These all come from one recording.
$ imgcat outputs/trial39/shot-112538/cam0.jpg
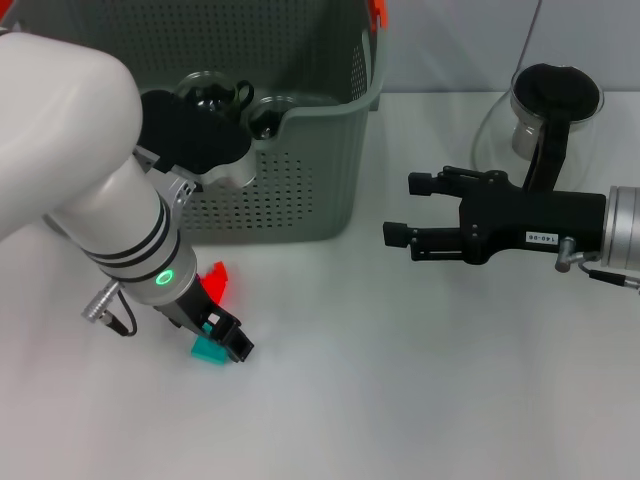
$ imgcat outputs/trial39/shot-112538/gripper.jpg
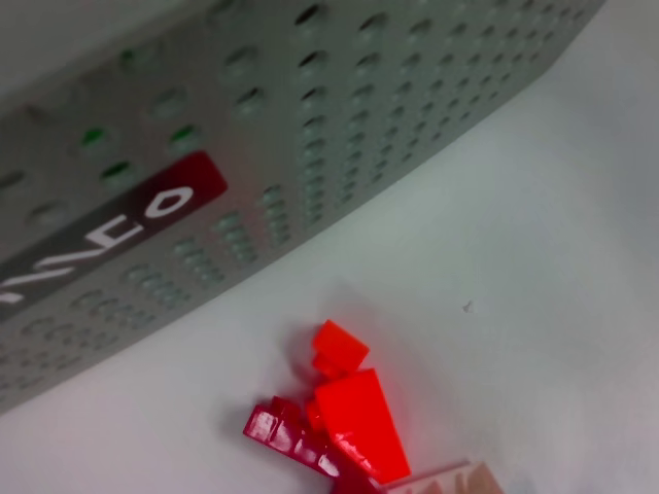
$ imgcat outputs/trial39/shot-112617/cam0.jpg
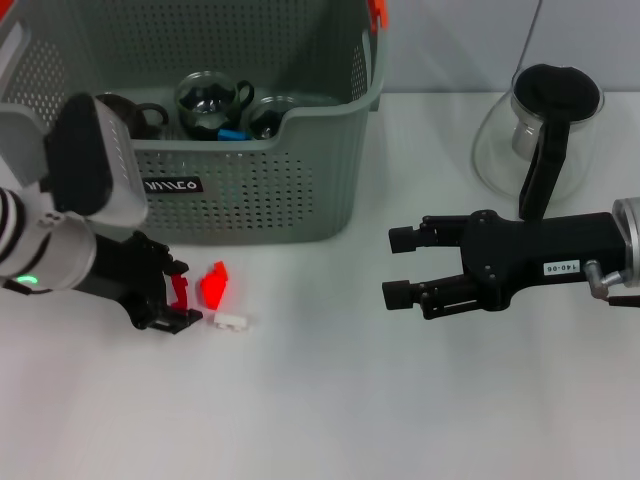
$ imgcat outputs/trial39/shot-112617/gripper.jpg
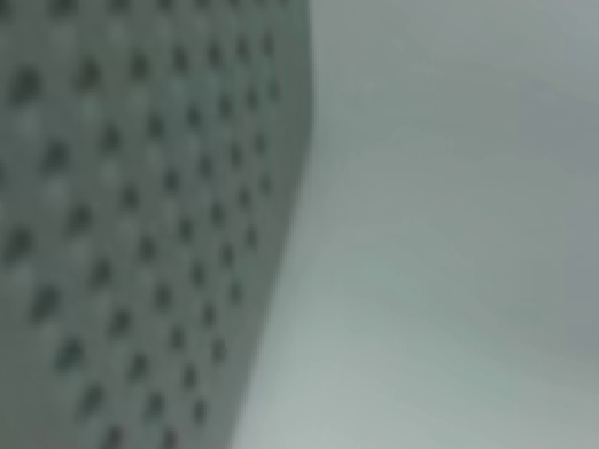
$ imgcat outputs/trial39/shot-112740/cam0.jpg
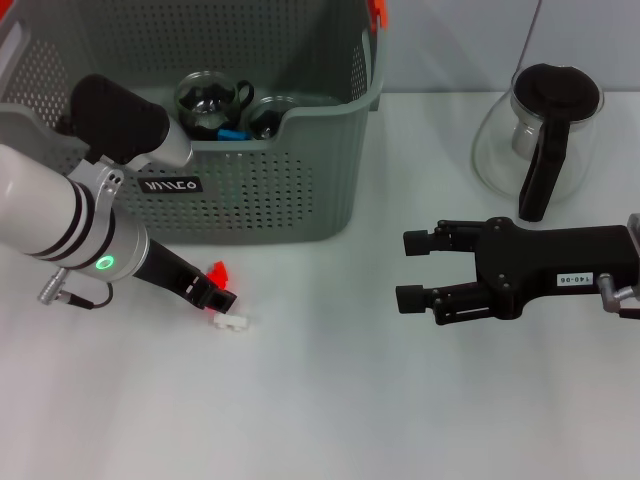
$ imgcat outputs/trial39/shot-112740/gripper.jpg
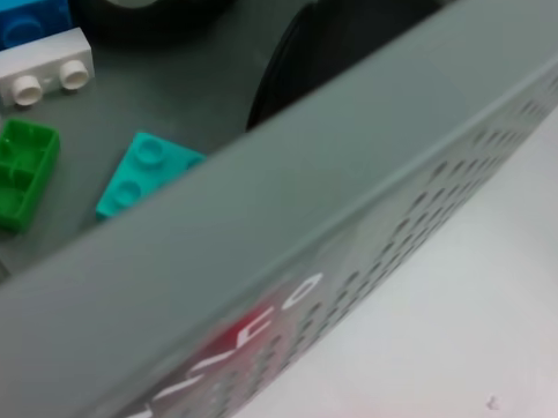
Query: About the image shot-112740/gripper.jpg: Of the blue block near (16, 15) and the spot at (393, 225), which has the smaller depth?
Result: The spot at (393, 225) is nearer the lens.
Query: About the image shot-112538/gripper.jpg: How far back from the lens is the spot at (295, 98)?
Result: 3.7 inches.
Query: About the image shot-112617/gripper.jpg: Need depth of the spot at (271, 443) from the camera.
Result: Depth: 9.3 inches.
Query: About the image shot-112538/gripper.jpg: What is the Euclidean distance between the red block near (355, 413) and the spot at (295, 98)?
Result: My estimate is 4.4 inches.
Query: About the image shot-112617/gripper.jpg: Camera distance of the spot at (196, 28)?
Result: The depth is 6.6 inches.
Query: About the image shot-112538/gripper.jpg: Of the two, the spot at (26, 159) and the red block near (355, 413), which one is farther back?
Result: The more distant is the red block near (355, 413).
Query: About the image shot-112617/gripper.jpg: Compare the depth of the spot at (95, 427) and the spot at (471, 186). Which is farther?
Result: The more distant is the spot at (471, 186).
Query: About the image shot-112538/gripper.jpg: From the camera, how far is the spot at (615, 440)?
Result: The spot at (615, 440) sits about 7.7 inches away.
